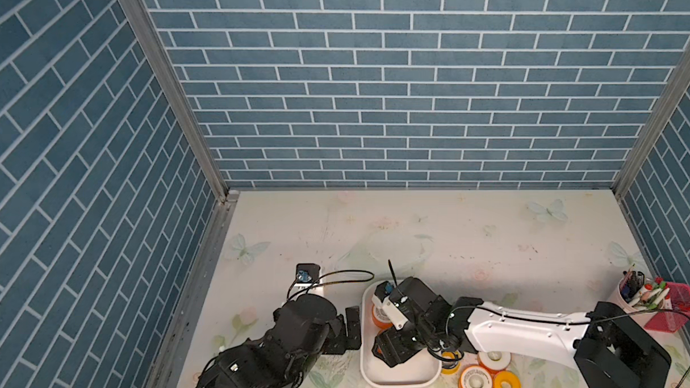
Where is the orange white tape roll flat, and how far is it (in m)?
(475, 383), 0.871 m
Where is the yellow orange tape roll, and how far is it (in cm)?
(507, 387), 87.1 cm
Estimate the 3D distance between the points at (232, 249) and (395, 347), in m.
0.572
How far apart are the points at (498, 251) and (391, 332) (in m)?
0.446
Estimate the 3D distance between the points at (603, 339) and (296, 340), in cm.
38.8
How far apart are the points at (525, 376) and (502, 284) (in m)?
0.228
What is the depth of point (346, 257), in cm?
108.1
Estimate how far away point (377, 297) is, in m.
0.821
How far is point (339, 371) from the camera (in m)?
0.896
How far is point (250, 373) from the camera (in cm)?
49.7
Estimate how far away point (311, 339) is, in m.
0.536
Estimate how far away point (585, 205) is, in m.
1.222
